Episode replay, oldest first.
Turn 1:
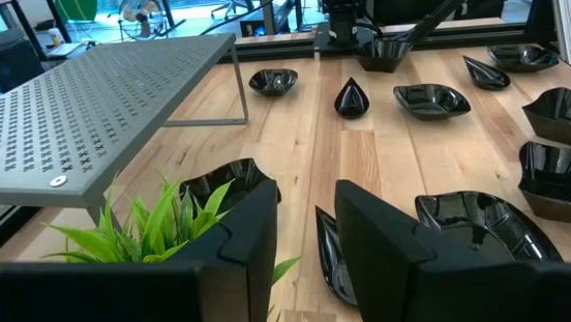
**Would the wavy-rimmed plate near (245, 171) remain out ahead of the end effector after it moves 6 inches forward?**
Yes.

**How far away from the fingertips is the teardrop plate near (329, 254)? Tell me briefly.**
Estimated at 7.5 inches.

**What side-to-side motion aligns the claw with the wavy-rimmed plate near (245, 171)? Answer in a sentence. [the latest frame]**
That's 1.7 inches left.

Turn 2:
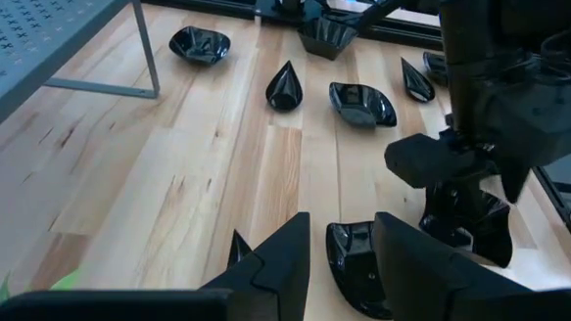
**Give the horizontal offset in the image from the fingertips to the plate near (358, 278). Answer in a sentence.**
That's 1.0 inches right.

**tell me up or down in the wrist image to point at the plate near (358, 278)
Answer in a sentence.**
That's a move down.

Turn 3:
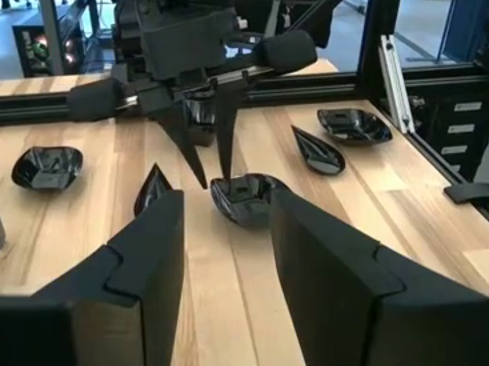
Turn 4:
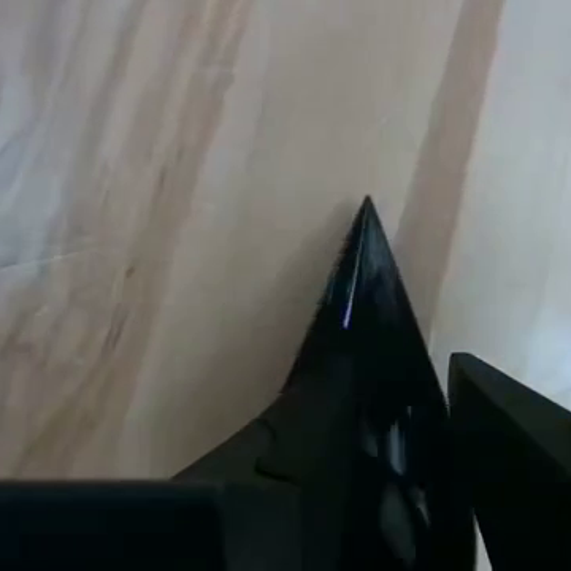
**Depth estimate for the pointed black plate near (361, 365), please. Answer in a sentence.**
The camera is 4.0 inches from the pointed black plate near (361, 365).

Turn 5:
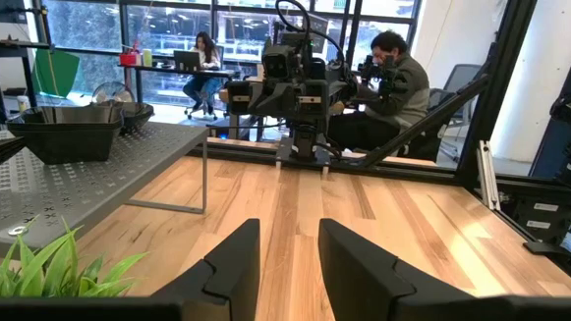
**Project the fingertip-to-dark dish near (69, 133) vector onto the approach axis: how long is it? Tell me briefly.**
Around 7.1 inches forward.

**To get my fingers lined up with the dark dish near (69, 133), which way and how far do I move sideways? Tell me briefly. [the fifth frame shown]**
Best guess: 7.2 inches left.

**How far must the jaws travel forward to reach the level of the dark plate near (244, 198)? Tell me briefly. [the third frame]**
12.6 inches in the pointing direction.

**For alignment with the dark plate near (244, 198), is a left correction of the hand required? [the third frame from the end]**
No.

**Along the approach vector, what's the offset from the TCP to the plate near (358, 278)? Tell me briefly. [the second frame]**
Approximately 4.6 inches.

